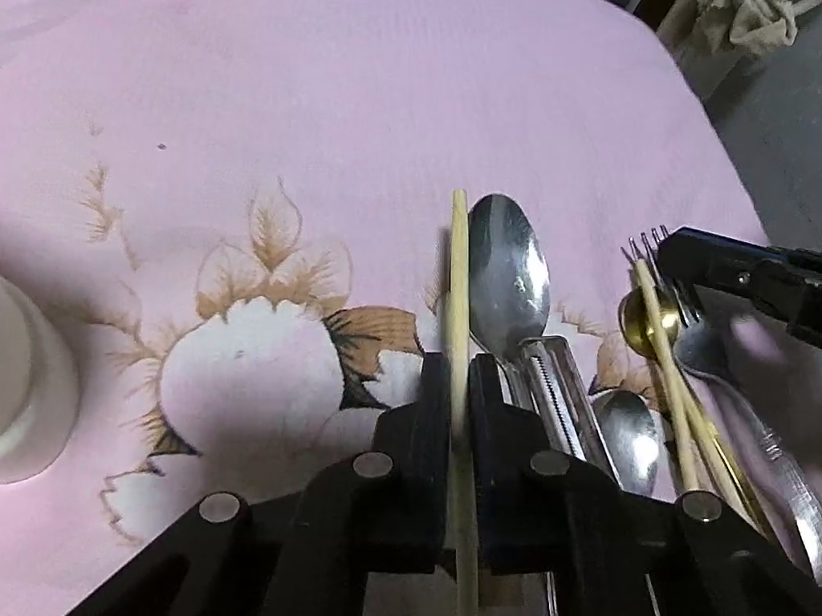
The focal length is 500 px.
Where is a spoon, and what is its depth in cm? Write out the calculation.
Position in the image: (506, 263)
Edge pixels: (509, 198), (509, 386)
Span in pixels = 386 − 198 = 188 px
Physical span ≈ 6.5 cm
Distance from the camera = focal length × physical span ÷ span in pixels = 500 × 6.5 ÷ 188 = 17.3 cm
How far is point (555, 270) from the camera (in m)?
0.183
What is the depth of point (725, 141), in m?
0.789
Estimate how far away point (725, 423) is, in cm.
17.0
